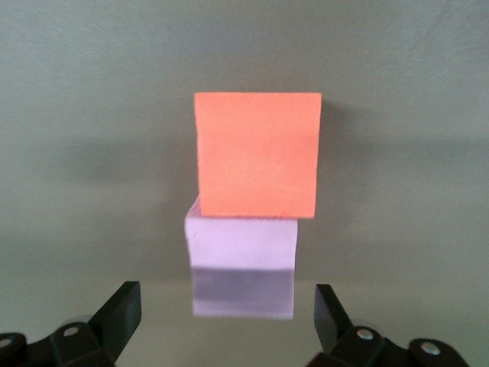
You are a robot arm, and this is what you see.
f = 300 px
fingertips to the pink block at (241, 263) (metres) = 0.023
